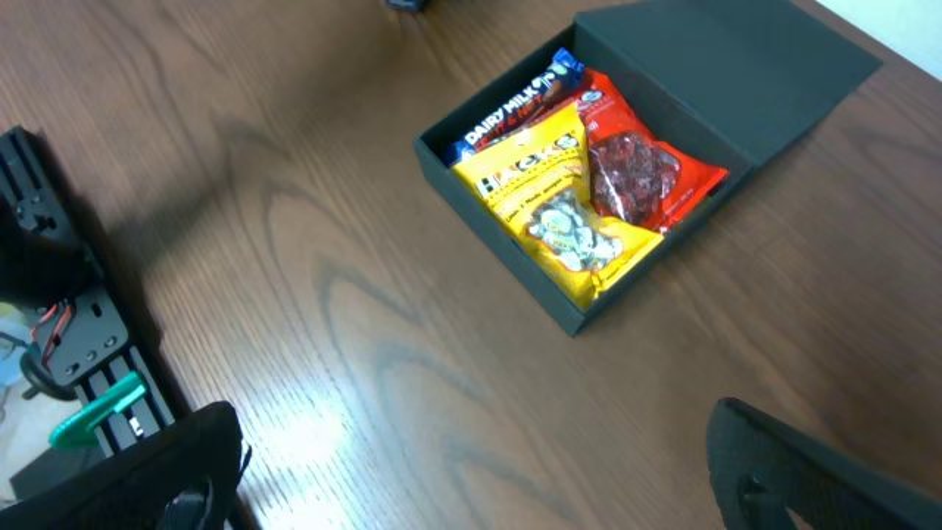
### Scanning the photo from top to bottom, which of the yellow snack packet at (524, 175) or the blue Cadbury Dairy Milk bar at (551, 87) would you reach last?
the yellow snack packet

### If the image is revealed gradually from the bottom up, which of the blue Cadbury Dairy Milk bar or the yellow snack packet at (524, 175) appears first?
the yellow snack packet

